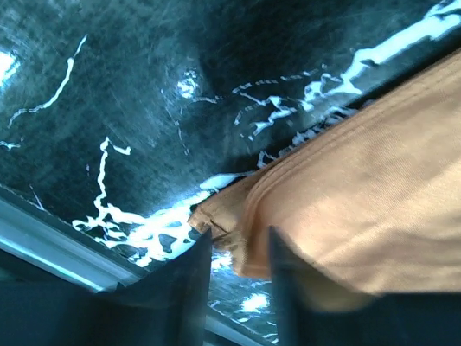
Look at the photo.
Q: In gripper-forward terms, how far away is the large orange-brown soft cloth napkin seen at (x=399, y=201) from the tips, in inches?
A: Around 0.3 in to go.
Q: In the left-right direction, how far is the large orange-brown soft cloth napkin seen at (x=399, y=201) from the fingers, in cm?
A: Approximately 6.7 cm right.
